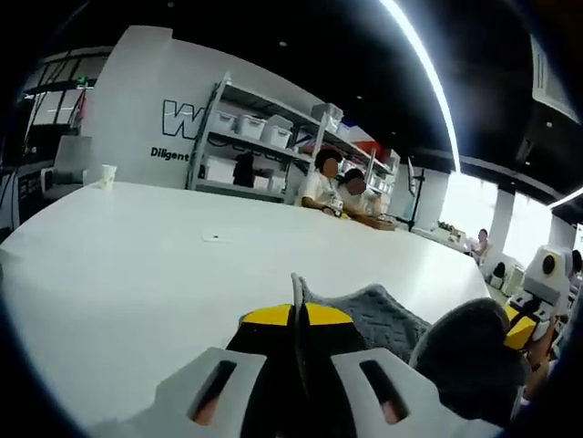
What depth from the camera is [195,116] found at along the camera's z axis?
198.7 centimetres

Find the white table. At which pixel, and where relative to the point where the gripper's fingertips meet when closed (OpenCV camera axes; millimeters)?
[136,265], offset (-212, 13, 64)

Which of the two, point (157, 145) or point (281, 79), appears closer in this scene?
point (157, 145)

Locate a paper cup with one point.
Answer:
(107, 175)

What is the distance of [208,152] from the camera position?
7.446 feet

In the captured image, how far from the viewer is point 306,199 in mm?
1535

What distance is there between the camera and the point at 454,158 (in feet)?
10.33

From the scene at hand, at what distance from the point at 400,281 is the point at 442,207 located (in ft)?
19.06

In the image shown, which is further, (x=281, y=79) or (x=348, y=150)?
(x=348, y=150)

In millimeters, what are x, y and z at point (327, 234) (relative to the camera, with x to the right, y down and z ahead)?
(117, 60, 681)

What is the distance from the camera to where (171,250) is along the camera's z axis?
10.42 inches

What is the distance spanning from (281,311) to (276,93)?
317.5 centimetres

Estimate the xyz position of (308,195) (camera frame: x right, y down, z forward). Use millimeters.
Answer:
(109, -181, 1554)

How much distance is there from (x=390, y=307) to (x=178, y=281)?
0.28m

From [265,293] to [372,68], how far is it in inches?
116.76

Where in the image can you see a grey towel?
(374,315)

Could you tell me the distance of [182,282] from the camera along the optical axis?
0.662 ft

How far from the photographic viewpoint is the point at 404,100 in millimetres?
2411

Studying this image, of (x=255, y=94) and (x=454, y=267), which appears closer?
(x=454, y=267)

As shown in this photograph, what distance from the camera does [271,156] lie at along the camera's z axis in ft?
9.40
